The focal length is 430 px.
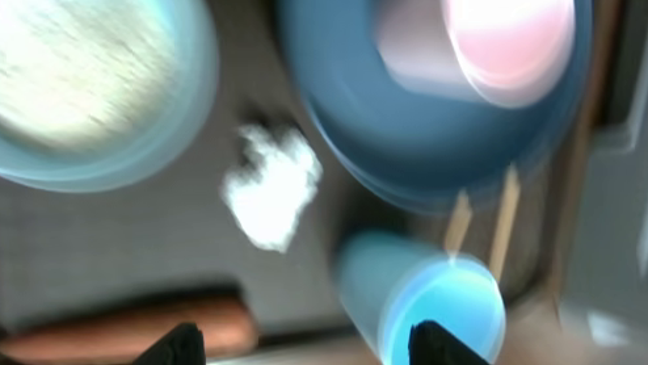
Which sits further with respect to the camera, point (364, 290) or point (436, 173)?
point (436, 173)

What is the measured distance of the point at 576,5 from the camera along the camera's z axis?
0.271 meters

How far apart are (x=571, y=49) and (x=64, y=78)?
0.291 meters

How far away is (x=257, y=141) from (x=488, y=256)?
0.210 meters

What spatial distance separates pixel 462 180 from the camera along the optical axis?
0.267 meters

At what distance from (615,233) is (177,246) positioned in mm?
332

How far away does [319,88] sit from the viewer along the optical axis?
0.847 feet

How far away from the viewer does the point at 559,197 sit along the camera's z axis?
1.141ft

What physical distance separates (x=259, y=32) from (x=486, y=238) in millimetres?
230

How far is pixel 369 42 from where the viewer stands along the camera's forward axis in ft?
0.881

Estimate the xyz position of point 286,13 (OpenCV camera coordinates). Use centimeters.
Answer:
(-2.1, -9.4, 24.0)

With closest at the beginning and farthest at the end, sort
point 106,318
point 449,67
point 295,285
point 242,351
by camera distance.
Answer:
point 449,67 → point 106,318 → point 242,351 → point 295,285

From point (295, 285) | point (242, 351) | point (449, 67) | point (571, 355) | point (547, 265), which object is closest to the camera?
point (449, 67)

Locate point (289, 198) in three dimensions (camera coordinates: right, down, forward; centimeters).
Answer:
(-2.2, 1.0, 26.7)

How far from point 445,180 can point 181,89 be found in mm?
163

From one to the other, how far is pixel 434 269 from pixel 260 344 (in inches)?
4.88

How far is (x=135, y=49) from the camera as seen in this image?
8.18 inches

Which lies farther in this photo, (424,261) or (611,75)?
(611,75)

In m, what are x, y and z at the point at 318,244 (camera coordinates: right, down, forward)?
(-0.004, 0.041, 0.282)

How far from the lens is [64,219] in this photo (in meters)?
0.219

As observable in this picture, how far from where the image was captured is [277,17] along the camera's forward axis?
0.246 m

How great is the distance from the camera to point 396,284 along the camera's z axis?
22.7 centimetres

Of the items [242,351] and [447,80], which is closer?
[447,80]
